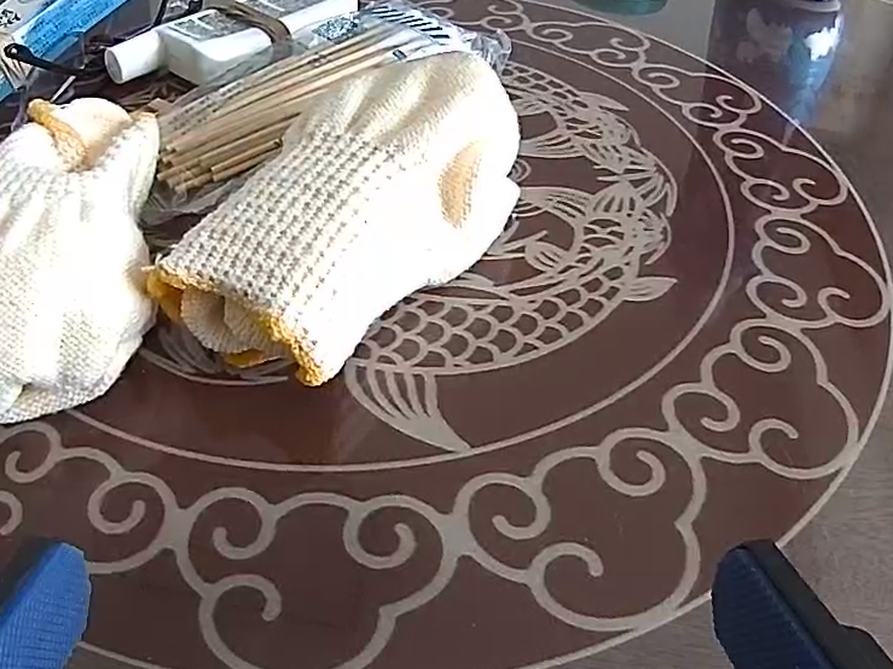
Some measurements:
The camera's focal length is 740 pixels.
(1) Ignore everything else; how wide is the cream knitted glove seen at [386, 190]?
a. 2.6 centimeters b. 1.3 centimeters c. 5.1 centimeters
Solution: c.
